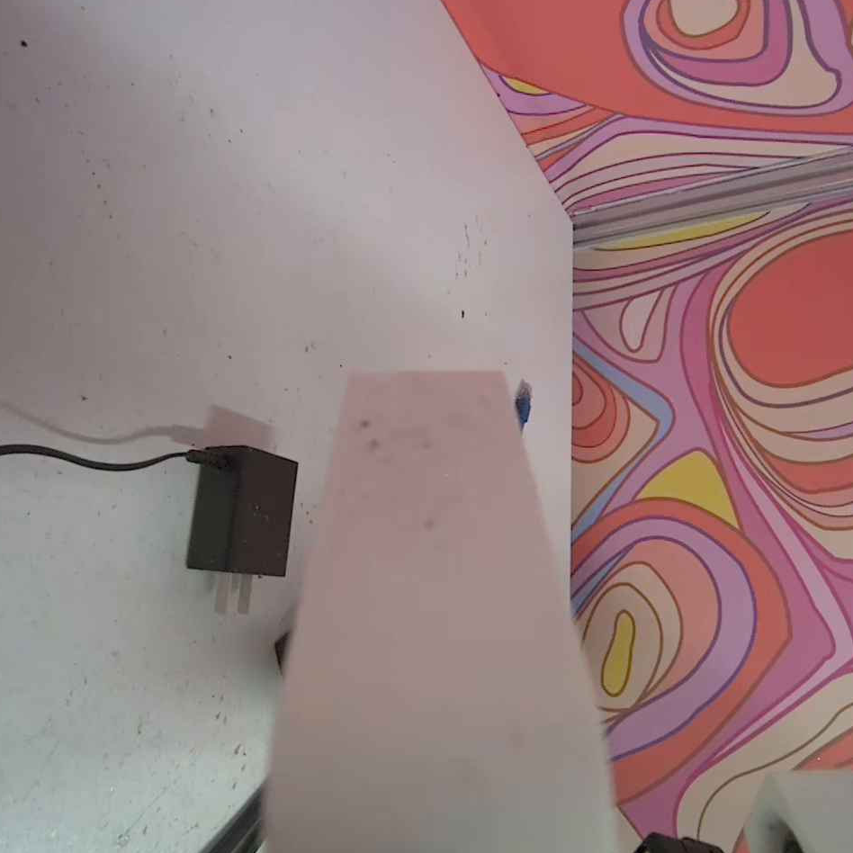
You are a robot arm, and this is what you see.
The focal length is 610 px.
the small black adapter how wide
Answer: Just about 4.0 cm.
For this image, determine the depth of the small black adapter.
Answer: The depth is 24.4 cm.
